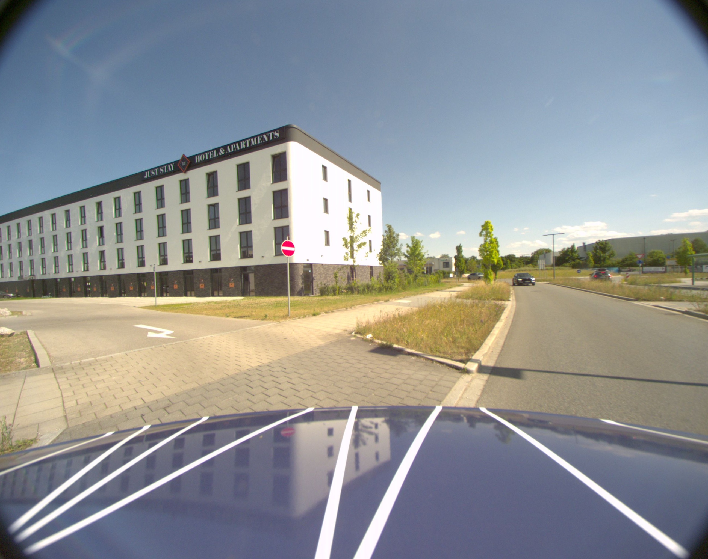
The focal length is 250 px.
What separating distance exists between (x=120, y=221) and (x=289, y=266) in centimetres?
2591

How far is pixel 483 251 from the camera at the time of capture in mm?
21025

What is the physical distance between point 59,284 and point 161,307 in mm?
37243

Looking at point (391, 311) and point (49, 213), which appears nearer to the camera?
point (391, 311)

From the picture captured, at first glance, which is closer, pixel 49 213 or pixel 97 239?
pixel 97 239

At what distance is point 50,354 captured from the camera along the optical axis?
5.91m

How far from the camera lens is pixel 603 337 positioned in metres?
6.16

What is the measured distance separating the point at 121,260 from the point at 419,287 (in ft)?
120

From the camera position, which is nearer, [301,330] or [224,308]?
[301,330]

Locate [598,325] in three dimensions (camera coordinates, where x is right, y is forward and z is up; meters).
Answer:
(7.30, 7.48, -1.29)

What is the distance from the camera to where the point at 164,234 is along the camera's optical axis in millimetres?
28050

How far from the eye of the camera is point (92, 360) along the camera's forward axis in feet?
16.8

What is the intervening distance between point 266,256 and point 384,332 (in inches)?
714

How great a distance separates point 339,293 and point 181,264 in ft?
63.0

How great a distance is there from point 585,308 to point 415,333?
9.71 m

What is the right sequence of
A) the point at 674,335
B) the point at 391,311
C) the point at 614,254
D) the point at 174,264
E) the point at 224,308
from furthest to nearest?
the point at 614,254, the point at 174,264, the point at 224,308, the point at 391,311, the point at 674,335

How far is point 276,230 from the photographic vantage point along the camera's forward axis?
22.1 m

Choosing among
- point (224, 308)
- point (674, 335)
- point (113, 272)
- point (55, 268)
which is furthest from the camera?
point (55, 268)

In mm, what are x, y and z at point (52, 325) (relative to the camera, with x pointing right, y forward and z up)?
(-14622, 12016, -2093)

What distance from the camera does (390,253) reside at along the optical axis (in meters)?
24.8

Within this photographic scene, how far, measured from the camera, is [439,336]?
571 cm

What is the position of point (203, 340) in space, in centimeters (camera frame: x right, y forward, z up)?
(-397, 648, -152)

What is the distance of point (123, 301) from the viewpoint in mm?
25228
